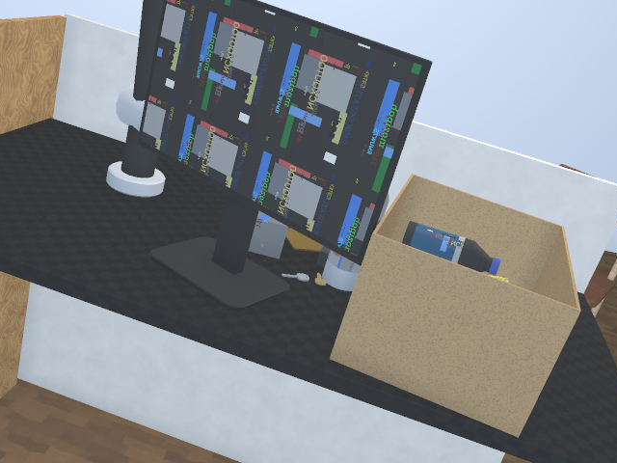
Taking 77 inches as the threshold, is the bottle at pixel x=449, y=247 beyond it from the camera? True or false?
False.
Which sits further from the lens, point x=321, y=400 or point x=387, y=344?
Point x=321, y=400.
depth of the monitor at pixel x=275, y=132
43.6 inches.
depth check: point x=219, y=193 beyond point x=469, y=381? True or false?
True.
depth of point x=230, y=40
44.3 inches.
Along the viewing direction, how far away is point x=458, y=277?
38.5 inches.
Is point x=472, y=258 more than 20 inches from where the picture was taken? True or false?
True.
I need the actual distance from point x=472, y=258 to the bottle at pixel x=449, y=247, not the on-screen one.
1.7 inches.
